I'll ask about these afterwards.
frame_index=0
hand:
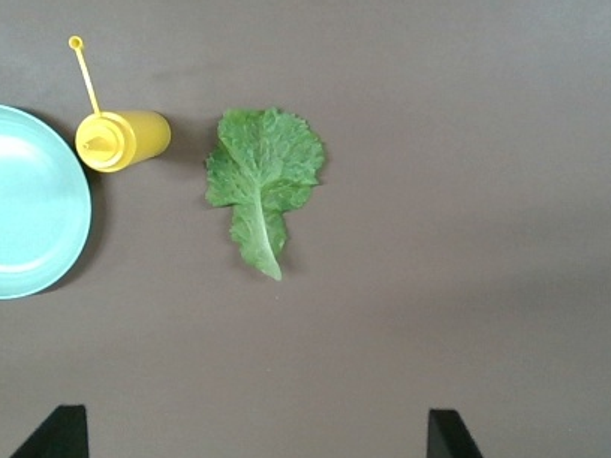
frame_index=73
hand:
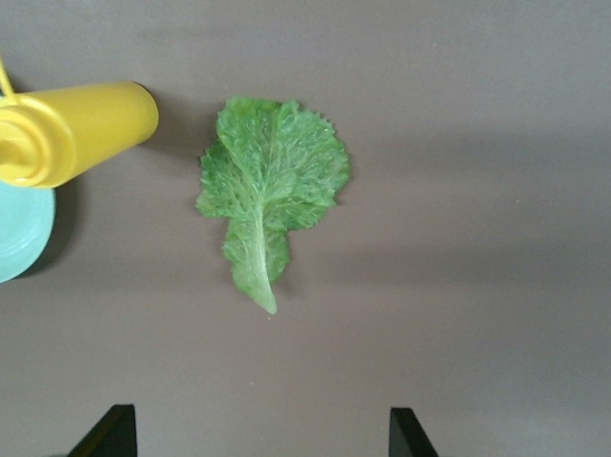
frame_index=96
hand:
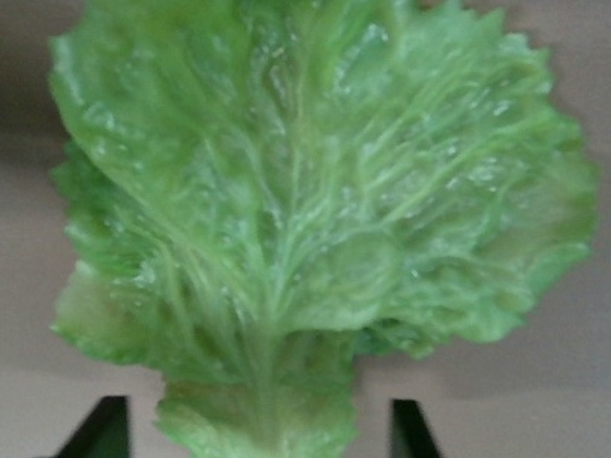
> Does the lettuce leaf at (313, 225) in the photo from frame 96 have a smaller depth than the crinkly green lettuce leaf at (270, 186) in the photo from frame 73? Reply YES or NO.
YES.
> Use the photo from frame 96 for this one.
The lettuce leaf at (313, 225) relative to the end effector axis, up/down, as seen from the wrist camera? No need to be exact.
Up by 0.06 m.
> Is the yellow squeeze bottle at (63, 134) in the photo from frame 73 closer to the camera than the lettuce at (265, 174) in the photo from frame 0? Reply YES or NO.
YES.
